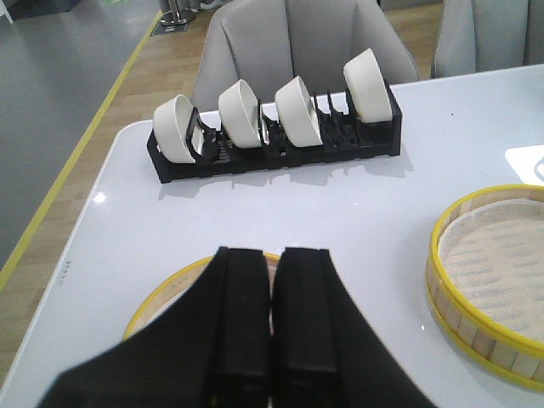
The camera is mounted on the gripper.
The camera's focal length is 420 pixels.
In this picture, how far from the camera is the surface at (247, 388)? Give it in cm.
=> 7.1
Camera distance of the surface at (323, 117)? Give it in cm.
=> 73.0
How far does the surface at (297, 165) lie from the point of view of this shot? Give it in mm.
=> 686
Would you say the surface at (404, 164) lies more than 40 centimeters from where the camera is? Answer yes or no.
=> Yes
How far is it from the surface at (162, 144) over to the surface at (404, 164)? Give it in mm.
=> 381
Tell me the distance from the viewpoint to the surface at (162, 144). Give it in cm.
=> 65.8
